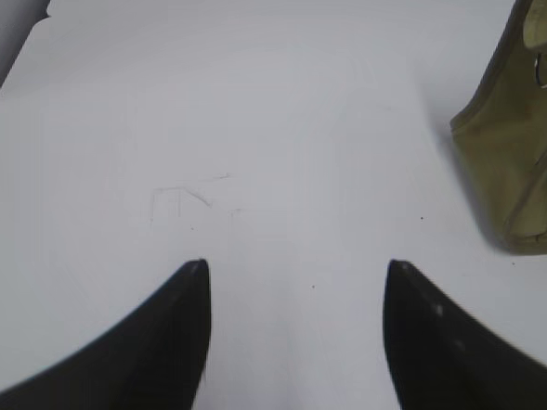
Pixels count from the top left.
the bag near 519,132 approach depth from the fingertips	0.258 m
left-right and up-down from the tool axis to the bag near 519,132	right: 0.181 m; down: 0.025 m
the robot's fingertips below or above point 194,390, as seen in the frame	above
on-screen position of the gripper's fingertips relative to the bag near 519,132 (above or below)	below
